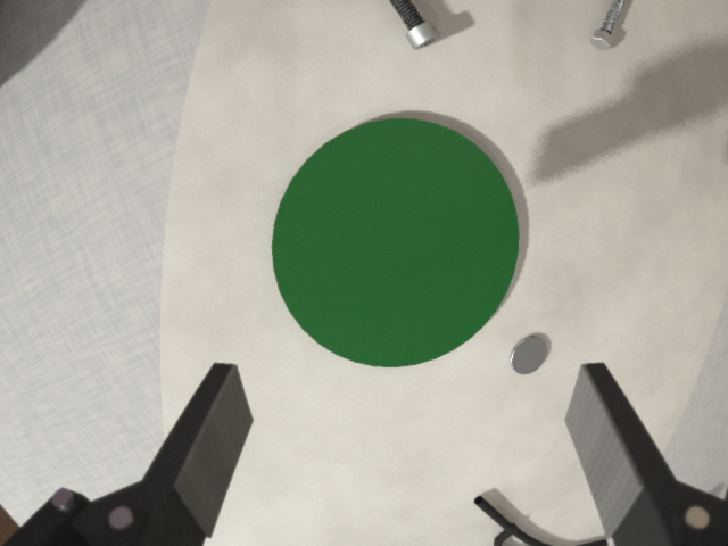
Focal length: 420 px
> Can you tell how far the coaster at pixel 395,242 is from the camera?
About 0.17 m.
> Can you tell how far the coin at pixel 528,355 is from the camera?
About 0.19 m.
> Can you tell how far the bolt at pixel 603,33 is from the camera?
About 0.15 m.
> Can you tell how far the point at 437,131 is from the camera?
About 0.16 m.
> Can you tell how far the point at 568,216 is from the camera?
About 0.18 m.
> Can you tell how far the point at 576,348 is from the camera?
About 0.20 m.
